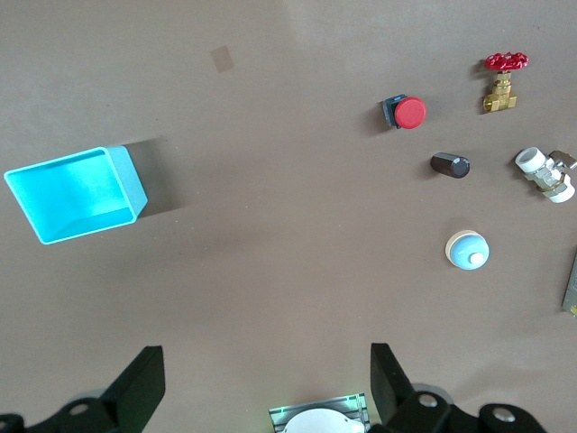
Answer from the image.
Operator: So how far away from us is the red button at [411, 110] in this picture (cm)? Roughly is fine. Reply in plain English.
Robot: The estimated depth of the red button at [411, 110] from the camera is 43 cm.
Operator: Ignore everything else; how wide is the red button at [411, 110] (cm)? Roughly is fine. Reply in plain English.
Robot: A grasp on the red button at [411, 110] requires a jaw opening of about 4 cm.
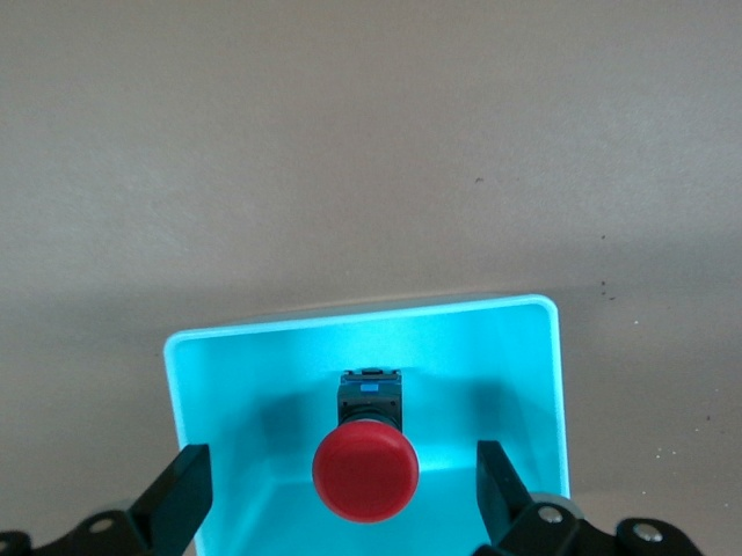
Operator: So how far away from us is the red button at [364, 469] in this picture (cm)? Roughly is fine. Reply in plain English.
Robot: The estimated depth of the red button at [364, 469] from the camera is 16 cm.
